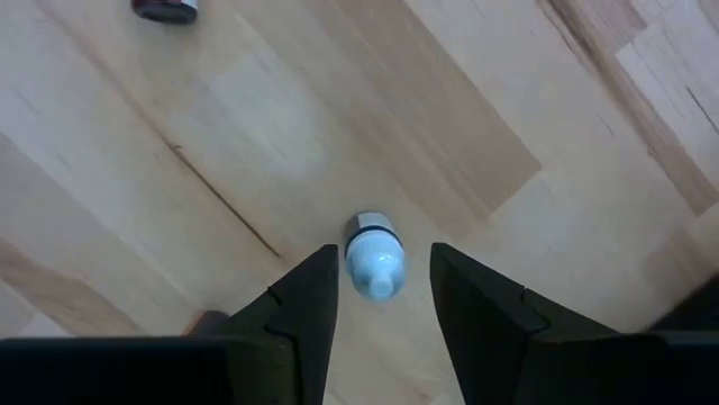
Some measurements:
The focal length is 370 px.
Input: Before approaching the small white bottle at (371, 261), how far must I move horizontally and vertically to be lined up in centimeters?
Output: 0.7 cm to the left; 0.5 cm up
